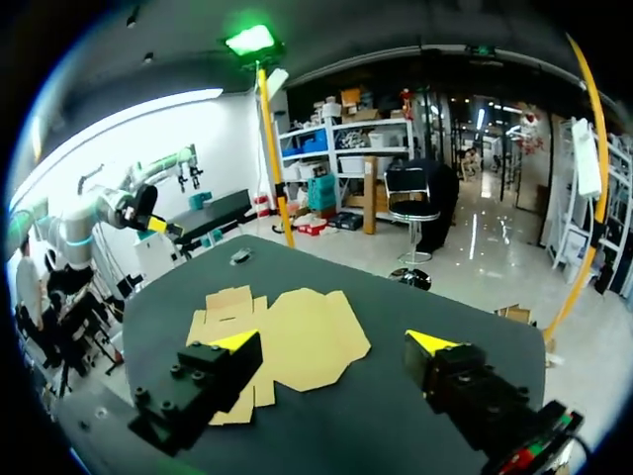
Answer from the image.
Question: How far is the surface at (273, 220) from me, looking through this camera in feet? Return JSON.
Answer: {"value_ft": 11.6}

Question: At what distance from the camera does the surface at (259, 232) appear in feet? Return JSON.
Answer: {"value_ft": 10.2}

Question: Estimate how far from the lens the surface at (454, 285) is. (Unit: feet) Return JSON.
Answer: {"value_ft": 5.1}

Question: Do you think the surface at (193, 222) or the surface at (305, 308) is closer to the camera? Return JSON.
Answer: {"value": "surface at (305, 308)"}

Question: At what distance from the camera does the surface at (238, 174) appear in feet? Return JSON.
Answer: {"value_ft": 10.2}

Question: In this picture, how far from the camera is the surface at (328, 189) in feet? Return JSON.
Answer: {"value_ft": 9.3}

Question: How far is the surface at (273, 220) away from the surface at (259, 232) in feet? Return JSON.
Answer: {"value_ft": 1.7}

